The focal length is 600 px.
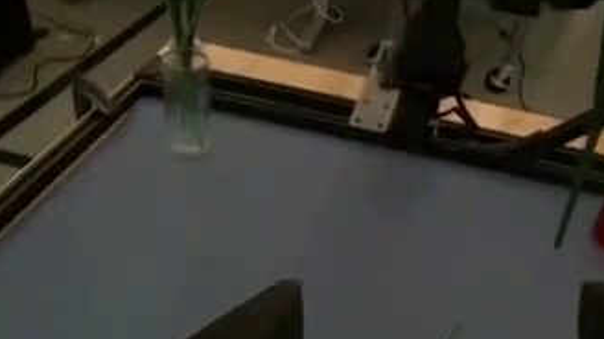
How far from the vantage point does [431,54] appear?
711 millimetres

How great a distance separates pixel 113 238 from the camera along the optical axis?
0.613 meters

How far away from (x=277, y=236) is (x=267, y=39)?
2.491 meters

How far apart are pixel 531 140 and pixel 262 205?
0.351 meters

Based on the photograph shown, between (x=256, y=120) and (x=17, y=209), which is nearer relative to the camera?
(x=17, y=209)

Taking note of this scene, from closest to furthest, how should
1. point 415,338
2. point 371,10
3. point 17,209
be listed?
point 415,338
point 17,209
point 371,10

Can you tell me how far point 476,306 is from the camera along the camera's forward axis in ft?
1.839

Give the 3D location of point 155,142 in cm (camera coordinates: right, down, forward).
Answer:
(-17.1, -3.1, 75.4)

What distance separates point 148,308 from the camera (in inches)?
21.35

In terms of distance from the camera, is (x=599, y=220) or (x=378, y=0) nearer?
(x=599, y=220)

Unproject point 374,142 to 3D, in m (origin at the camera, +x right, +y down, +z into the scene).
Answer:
(0.097, -0.035, 0.786)

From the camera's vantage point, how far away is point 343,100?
0.842 m

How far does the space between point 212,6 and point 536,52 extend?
5.730 feet

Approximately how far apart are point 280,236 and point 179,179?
0.145 meters

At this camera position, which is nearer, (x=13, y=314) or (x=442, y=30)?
(x=13, y=314)

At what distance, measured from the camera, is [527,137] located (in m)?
0.746

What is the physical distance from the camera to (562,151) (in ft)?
2.498

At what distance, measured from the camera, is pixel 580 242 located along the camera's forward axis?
64.9 centimetres

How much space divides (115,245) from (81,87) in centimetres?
26.3

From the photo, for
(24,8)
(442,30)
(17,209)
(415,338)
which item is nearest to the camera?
(415,338)

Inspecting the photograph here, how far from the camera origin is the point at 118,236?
0.616 meters

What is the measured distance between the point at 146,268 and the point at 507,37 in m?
3.105

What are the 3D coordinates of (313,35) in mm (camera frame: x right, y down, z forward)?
(71, -665, 3062)
